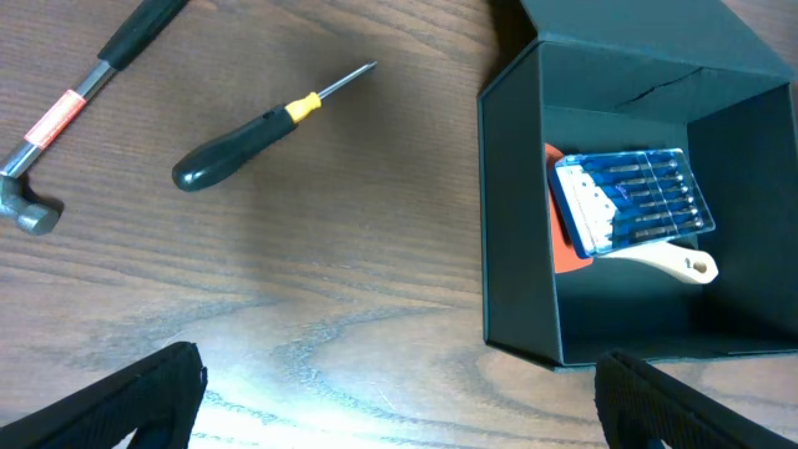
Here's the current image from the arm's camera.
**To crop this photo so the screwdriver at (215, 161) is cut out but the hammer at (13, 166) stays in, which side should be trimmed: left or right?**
right

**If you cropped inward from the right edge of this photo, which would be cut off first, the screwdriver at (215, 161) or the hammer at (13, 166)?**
the screwdriver

